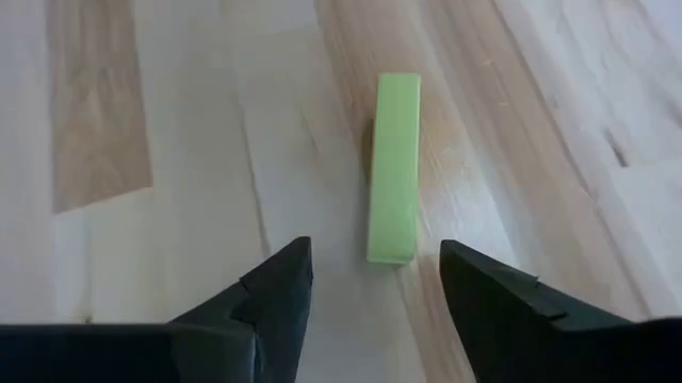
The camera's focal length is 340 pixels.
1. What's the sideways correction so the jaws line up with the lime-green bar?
0.005 meters to the right
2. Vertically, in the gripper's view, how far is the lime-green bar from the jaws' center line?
0.017 meters up
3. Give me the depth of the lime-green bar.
Roughly 0.108 meters
